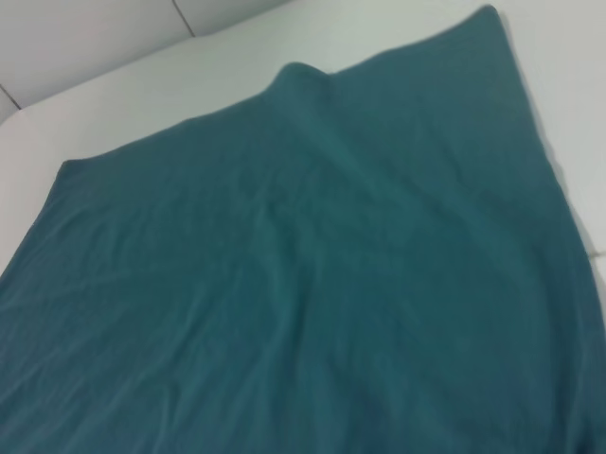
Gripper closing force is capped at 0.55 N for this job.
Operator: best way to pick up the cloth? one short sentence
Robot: Pinch it gently at an edge or a raised fold and lift slowly.
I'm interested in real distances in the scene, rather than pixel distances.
Operator: Quick check: how far is the spot at pixel (474, 42) from the spot at pixel (274, 267)?
Robot: 28.4 centimeters
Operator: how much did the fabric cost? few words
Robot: Can't tell from a photo.
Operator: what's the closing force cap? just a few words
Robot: 0.55 N
Operator: Relative to the point near (304, 284), how far back does the table near (112, 112) sit?
Robot: 42.5 centimeters
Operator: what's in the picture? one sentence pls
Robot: A dark teal piece of fabric with a few soft folds is spread over a white surface.
Operator: Give me the depth of the spot at pixel (393, 268).
Robot: 35.7 centimeters
